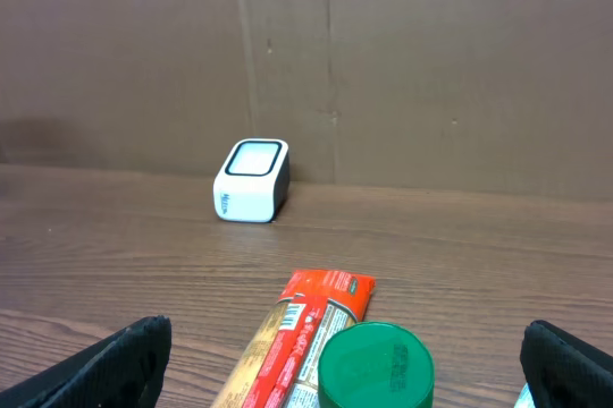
The small barcode: left or right of the hand?
Left.

how much sideways and how much vertical for the gripper to target the green lid
Give it in cm.
Right: 1.5 centimetres, down: 9.4 centimetres.

Tell me how much farther the gripper must advance to line up with the green lid. Give it in cm.
7.5 centimetres.

How far must you still advance to be level with the small barcode (cm)?
16.2 centimetres.

